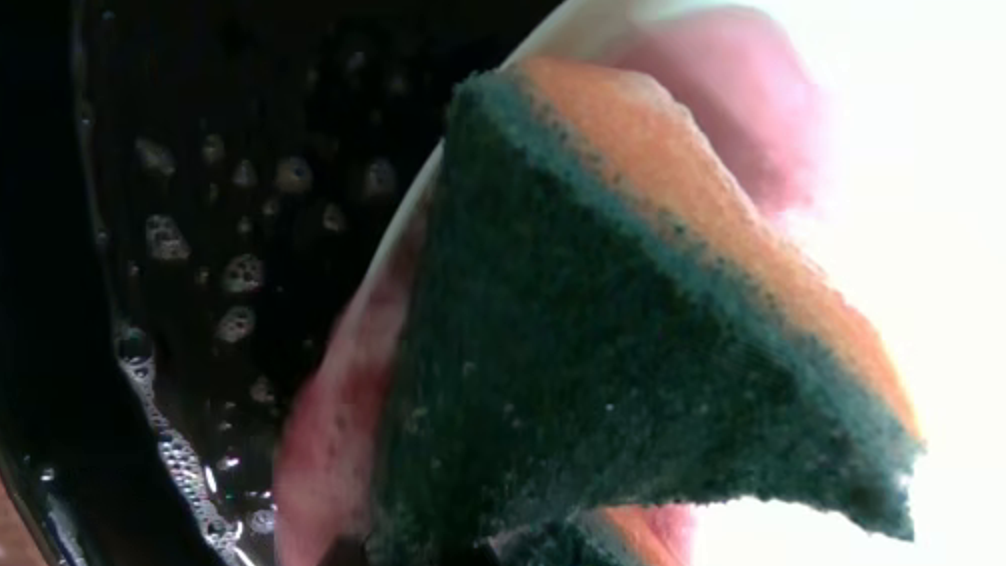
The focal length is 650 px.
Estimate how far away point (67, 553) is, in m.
0.11
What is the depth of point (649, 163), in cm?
7.8
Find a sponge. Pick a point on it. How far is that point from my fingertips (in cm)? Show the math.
Where the fingertips would meet: at (401, 547), depth ≈ 9.5 cm
Sponge: at (639, 365), depth ≈ 7.5 cm
Forward = object depth - fingertip depth = 7.5 - 9.5 = -2.0 cm
Right of the fingertips ≈ 2.8 cm
Down from the fingertips ≈ -2.8 cm
Straight-line distance = sqrt(forward^2 + right^2 + down^2) = sqrt((-2.0)^2 + 2.8^2 + (-2.8)^2) = 4.4 cm
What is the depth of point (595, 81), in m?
0.08
